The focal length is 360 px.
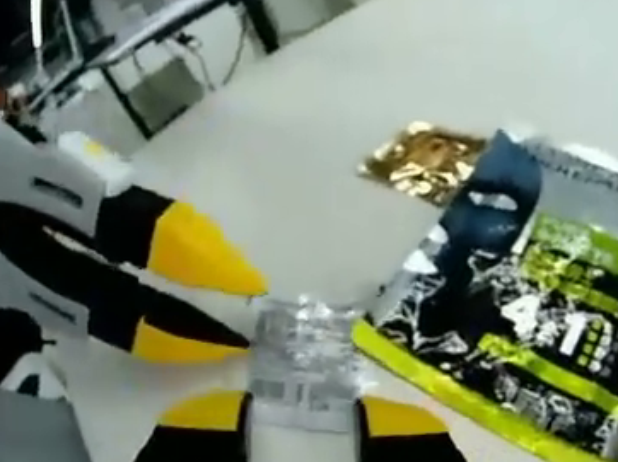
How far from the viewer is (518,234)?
14.0 cm

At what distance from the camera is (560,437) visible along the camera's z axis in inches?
3.23

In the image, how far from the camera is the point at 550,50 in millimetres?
249

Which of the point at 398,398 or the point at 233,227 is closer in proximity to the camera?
the point at 398,398

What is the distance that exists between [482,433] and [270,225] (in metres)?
0.16

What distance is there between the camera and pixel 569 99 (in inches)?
7.61

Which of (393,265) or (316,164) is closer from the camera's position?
(393,265)

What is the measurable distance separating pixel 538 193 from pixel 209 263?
0.495ft

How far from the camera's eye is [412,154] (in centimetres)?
20.8

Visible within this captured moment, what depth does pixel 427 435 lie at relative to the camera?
7.8 centimetres

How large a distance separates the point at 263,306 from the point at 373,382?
6.6 cm

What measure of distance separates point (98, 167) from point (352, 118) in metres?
0.20

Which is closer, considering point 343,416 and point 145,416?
point 343,416

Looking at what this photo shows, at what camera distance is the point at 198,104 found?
0.45m

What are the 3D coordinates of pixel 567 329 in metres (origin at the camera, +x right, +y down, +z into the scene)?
(0.095, 0.036, 0.105)

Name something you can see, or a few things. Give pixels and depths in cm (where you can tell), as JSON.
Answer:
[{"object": "small clear sachet", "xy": [306, 348]}, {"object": "white table", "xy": [535, 60], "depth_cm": 24.3}, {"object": "gold sachet", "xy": [432, 159], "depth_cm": 19.8}]

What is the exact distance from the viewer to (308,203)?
212mm

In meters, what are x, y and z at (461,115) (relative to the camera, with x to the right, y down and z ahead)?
(0.104, -0.079, 0.222)
